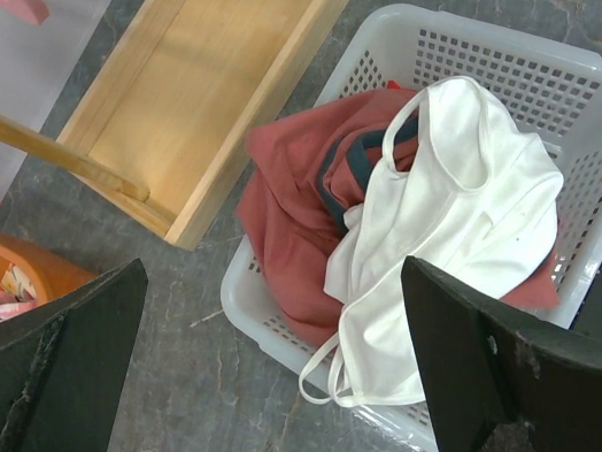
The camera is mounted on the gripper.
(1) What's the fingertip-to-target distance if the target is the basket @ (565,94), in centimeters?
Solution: Approximately 38.4 centimeters
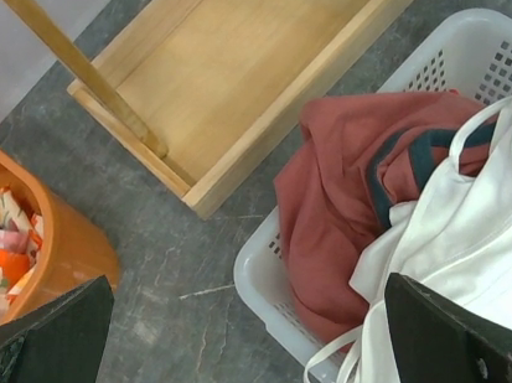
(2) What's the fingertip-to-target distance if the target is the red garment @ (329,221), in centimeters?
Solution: Approximately 27.8 centimeters
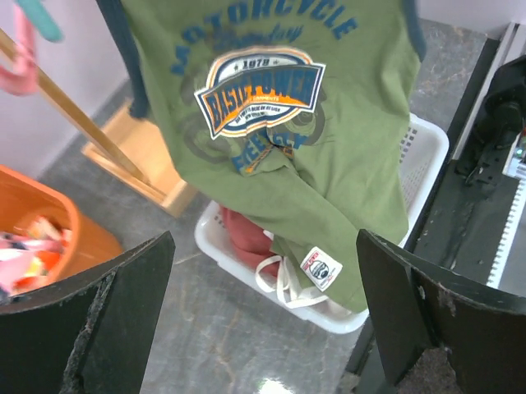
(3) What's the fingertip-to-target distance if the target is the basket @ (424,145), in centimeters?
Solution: Approximately 44.9 centimeters
